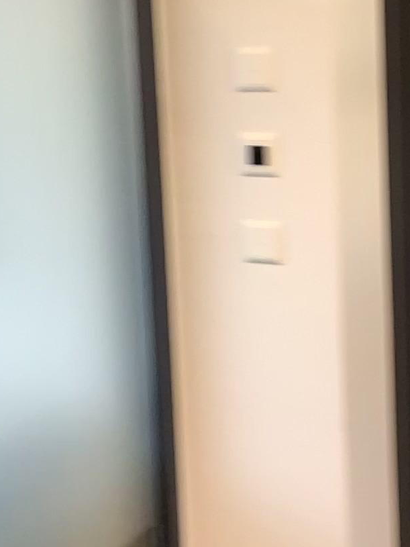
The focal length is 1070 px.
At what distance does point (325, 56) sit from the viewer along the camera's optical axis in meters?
2.11

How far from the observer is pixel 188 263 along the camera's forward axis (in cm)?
232

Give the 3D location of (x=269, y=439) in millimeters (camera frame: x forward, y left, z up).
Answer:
(2309, -138, -347)

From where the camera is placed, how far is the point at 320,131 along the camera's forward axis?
6.94ft

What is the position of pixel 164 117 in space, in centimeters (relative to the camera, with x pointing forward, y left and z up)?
(227, 9, 33)

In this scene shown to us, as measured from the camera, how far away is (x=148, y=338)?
241 centimetres

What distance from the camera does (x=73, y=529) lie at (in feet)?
7.85

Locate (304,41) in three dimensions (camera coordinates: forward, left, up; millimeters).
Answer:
(2078, -195, 456)

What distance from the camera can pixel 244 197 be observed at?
86.9 inches

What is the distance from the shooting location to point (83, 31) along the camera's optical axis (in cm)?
223

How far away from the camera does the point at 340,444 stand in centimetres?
232

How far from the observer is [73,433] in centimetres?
234
